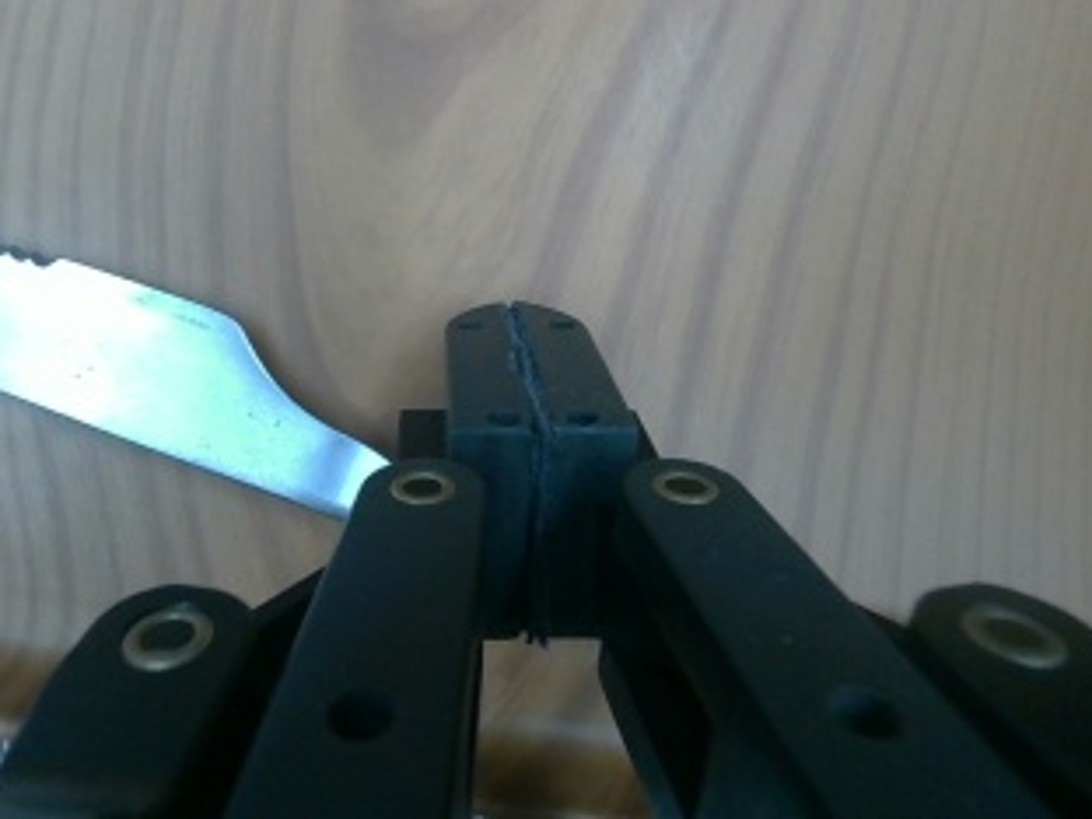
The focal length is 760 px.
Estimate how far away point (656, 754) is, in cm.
7.0
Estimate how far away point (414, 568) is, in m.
0.064
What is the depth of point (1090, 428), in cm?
11.3
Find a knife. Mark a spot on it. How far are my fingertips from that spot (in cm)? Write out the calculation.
Where the fingertips would meet: pixel (524, 442), depth ≈ 11.2 cm
Knife: pixel (64, 337), depth ≈ 10.5 cm
Ahead = object depth - fingertip depth = 10.5 - 11.2 = -0.7 cm
Right of the fingertips ≈ -6.5 cm
Down from the fingertips ≈ -1.5 cm
Straight-line distance = √(ahead² + right² + down²) = √((-0.7)² + (-6.5)² + (-1.5)²) = 6.7 cm
